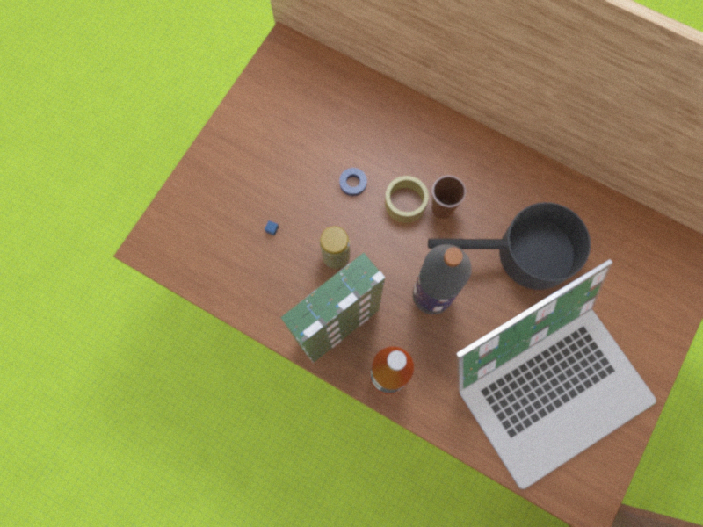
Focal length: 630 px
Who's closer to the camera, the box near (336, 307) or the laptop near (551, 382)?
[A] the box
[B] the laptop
[A] the box
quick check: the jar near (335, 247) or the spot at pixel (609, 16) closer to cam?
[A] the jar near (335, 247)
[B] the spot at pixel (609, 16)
[B] the spot at pixel (609, 16)
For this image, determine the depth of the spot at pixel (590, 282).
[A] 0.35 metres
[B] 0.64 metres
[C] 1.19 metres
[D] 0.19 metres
[C] 1.19 metres
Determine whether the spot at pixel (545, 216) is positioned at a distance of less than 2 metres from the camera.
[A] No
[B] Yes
[B] Yes
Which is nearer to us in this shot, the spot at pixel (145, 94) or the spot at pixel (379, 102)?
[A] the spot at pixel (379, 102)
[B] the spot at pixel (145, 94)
[A] the spot at pixel (379, 102)
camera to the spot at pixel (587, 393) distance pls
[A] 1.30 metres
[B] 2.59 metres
[A] 1.30 metres
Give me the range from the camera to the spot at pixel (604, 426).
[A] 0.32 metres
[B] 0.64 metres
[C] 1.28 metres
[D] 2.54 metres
[C] 1.28 metres
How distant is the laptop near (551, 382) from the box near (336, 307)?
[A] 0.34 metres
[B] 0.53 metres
[B] 0.53 metres
